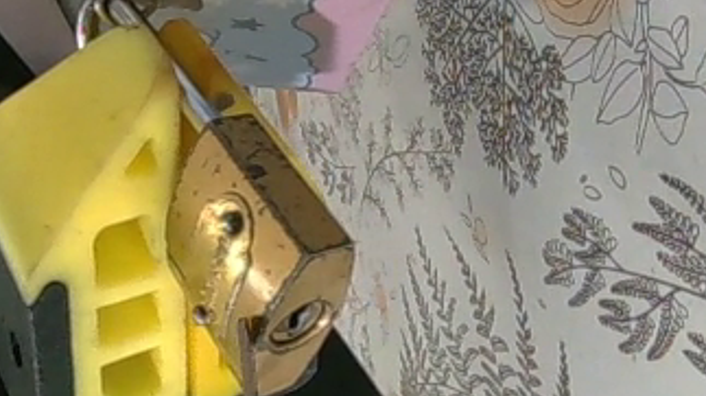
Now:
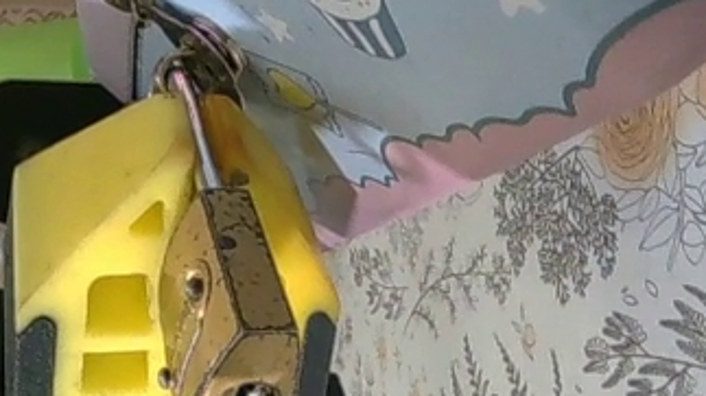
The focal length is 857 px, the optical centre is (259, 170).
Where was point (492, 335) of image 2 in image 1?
[443, 228]
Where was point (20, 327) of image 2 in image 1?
moved
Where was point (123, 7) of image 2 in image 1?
moved
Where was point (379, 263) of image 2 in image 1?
[326, 139]
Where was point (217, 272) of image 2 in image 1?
moved
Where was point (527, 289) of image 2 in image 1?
[472, 174]
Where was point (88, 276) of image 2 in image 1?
moved
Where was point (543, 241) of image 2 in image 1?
[481, 112]
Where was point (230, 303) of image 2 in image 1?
moved
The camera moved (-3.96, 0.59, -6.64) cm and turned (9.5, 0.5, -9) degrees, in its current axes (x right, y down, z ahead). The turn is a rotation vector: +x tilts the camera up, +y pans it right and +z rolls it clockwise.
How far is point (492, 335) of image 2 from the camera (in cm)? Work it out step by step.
In image 1: (443, 228)
Lens distortion: small
Corrected for the turn = (443, 228) rotated by (-9.5, -0.5, 9) degrees = (417, 402)
Shift in x = 417 - 492 = -75 px
Pixels from centre = 417 - 259 = 158 px
Depth = (focal length * move right - pixels from centre * move ahead) / shift = (857 * (-3.96) - 158 * (-6.64)) / (-75) = (-3393.72 - (-1049.12)) / (-75) = -2344.6 / (-75) = 31.3 cm
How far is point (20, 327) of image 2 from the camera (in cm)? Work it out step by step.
In image 1: it moved, so can't triangulate
Estimated depth: about 12.7 cm
